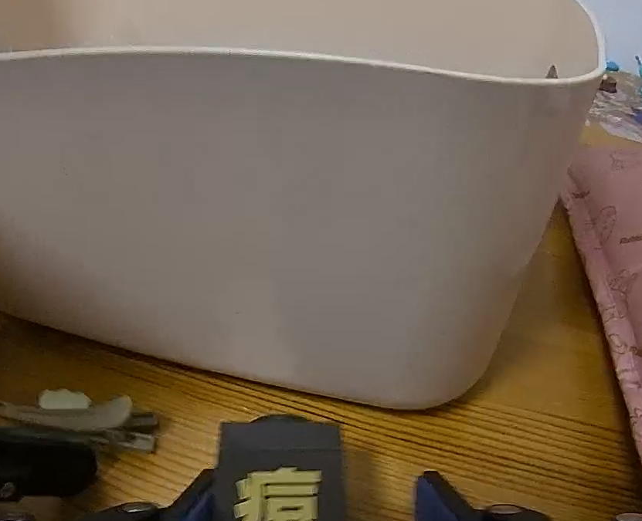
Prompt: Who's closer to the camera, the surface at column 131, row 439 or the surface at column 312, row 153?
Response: the surface at column 312, row 153

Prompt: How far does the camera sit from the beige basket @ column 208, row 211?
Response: around 5.4 inches

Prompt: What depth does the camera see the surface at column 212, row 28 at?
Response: around 12.2 inches

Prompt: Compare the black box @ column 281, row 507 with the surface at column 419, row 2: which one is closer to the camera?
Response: the black box @ column 281, row 507

